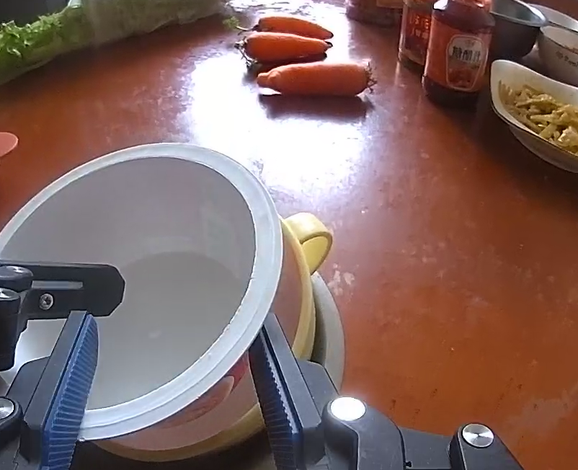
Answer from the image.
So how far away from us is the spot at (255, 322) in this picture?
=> The camera is 0.106 meters from the spot at (255, 322).
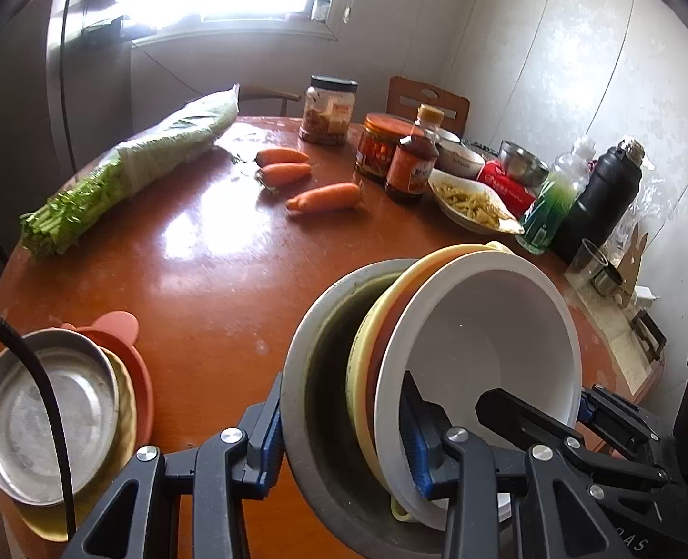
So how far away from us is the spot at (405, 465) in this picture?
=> The camera is 0.075 meters from the spot at (405, 465).
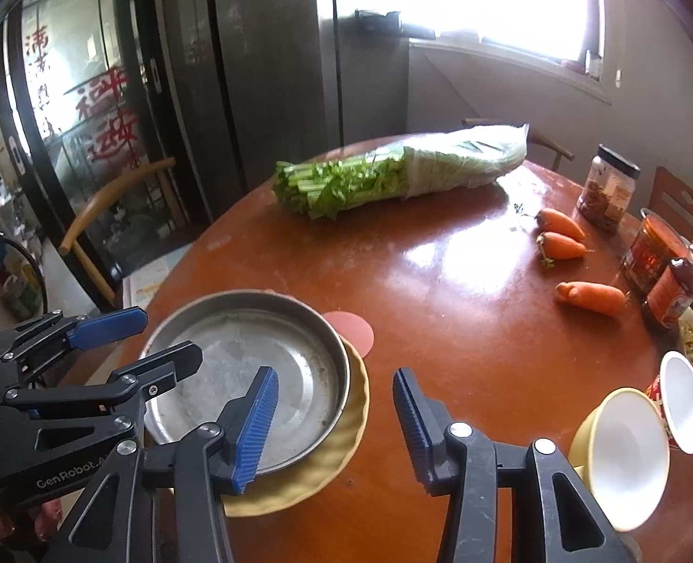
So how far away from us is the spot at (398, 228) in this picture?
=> The camera is 0.342 meters from the spot at (398, 228).
